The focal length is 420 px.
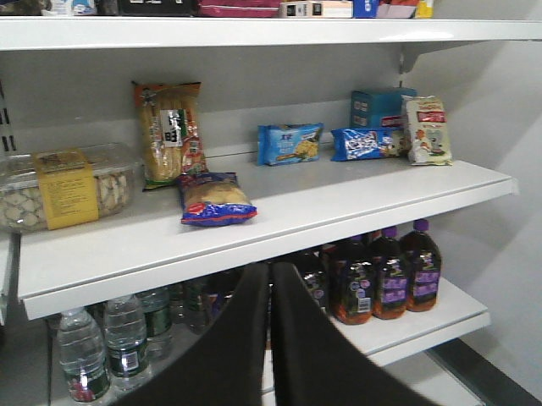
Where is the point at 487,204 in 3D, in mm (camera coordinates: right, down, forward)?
(581, 33, 1116)

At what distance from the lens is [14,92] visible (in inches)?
28.32

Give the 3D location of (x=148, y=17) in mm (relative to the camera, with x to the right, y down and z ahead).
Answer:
(-134, -196, 471)

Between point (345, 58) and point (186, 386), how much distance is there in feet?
3.315

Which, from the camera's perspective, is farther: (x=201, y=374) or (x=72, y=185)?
(x=72, y=185)

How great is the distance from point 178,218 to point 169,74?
0.318 metres

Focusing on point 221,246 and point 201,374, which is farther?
point 221,246

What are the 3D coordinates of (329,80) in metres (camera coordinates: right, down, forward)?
(0.146, -0.264, 0.995)

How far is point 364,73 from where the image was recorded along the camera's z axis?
1029mm

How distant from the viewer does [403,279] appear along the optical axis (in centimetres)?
86.3

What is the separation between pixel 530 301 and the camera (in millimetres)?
1058

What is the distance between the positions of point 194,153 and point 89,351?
0.382 metres

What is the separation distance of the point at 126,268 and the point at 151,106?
0.356 meters

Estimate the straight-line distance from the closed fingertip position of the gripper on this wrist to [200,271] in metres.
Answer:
0.468

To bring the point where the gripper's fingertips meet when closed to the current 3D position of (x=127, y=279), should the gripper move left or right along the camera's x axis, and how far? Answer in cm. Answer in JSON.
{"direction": "left", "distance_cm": 17.7}

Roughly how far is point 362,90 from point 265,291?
39.62 inches

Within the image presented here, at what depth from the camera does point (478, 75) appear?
3.499 ft

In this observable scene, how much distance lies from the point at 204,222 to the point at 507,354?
0.998 meters

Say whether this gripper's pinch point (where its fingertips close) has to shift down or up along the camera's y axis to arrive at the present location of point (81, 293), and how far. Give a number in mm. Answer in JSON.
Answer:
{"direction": "down", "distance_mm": 93}

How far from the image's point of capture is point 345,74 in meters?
1.007

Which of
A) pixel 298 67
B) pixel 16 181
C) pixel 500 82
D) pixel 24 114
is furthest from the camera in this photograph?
pixel 500 82

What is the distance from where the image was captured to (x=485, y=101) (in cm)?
106.4

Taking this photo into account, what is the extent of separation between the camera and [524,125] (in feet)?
3.238

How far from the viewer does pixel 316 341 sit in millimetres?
78

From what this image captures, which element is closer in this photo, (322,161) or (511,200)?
(322,161)

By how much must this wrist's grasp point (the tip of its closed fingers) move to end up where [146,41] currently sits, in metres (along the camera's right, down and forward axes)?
(-0.128, -0.190, 0.324)

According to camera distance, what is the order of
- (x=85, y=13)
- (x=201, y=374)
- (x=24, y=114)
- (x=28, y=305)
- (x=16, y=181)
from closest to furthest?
(x=201, y=374) → (x=28, y=305) → (x=85, y=13) → (x=16, y=181) → (x=24, y=114)
